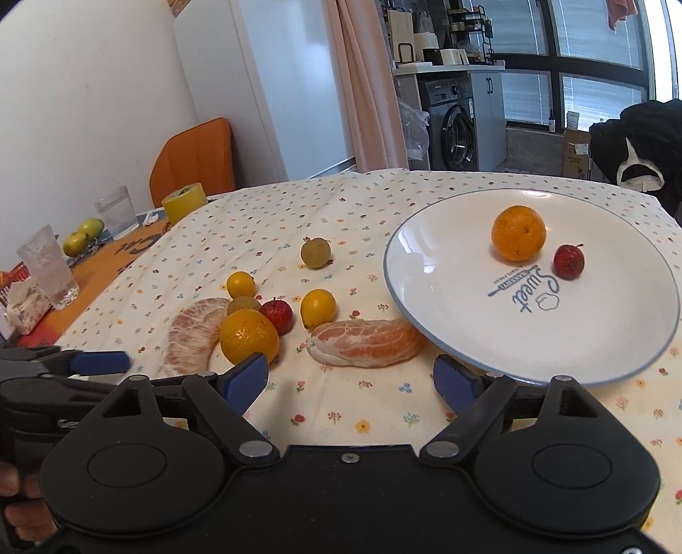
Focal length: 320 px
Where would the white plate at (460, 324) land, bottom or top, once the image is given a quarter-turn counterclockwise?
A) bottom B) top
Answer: B) top
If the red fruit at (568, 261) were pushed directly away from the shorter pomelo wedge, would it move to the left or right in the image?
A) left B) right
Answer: B) right
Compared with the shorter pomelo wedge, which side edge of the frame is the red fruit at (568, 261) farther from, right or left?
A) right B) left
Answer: B) left
